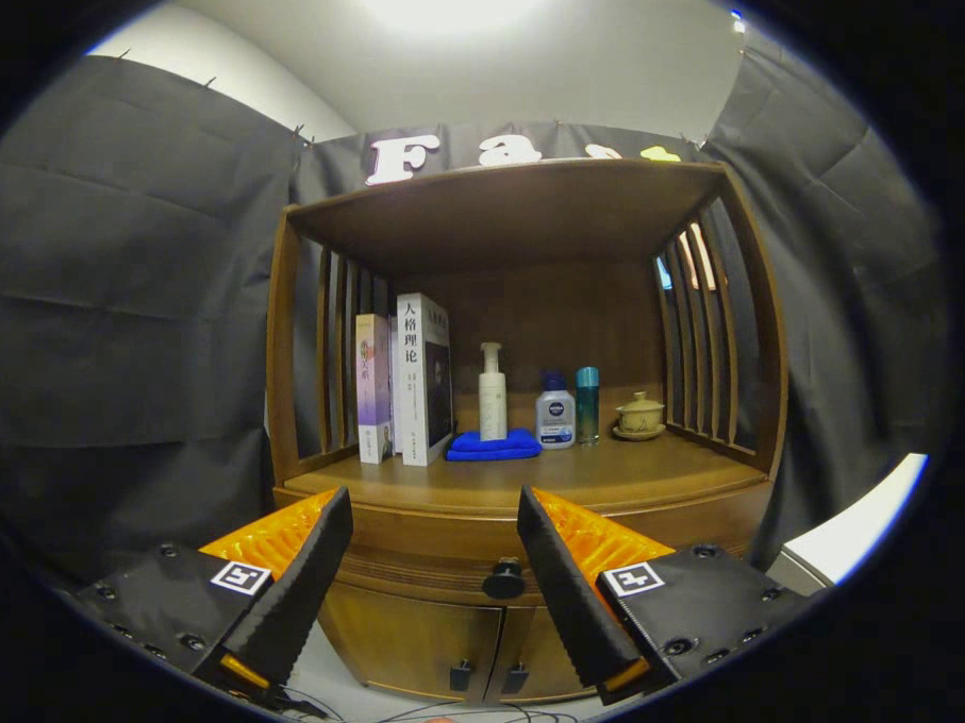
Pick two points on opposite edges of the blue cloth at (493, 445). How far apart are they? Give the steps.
Physical span ~ 12.4 cm
Edges: (449, 448), (538, 442)
Span in the image = sqrt((538 - 449)**2 + (448 - 442)**2) = 89 px
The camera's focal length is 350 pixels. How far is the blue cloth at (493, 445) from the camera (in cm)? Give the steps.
Depth = focal length * physical span / span in the image = 350 * 12.4 / 89 = 48.8 cm
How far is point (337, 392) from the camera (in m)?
0.490
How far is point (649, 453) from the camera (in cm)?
40.6
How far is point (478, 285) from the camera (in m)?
0.673
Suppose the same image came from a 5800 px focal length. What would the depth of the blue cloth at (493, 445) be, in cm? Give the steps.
Depth = focal length * physical span / span in the image = 5800 * 12.4 / 89 = 808.1 cm
